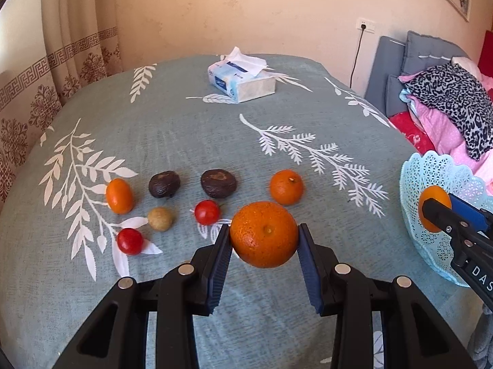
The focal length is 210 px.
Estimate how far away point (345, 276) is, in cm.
7.3
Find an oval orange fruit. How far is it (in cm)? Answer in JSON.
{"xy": [119, 196], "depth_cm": 19.2}
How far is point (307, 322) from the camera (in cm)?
14.9
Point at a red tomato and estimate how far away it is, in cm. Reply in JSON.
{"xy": [207, 212], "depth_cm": 20.2}
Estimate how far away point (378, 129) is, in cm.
36.0
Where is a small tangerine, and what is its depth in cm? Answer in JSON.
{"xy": [287, 187], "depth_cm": 22.2}
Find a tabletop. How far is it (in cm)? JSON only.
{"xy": [185, 142], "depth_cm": 29.7}
